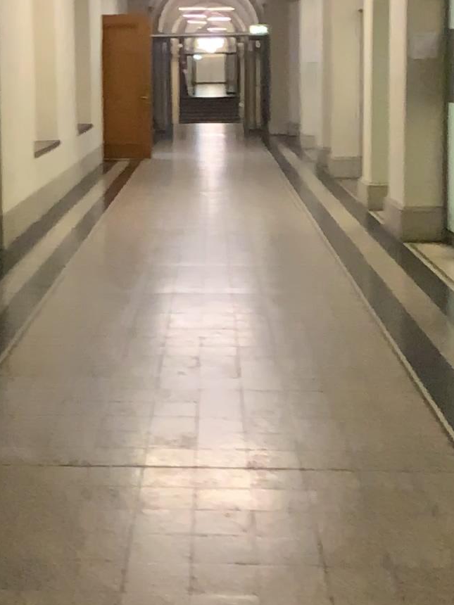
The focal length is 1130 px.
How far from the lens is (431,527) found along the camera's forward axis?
3.83 metres

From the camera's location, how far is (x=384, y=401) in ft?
16.5

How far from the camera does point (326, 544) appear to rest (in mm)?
3679

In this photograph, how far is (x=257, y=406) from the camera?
4970 millimetres

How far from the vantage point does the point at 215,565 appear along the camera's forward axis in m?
3.51
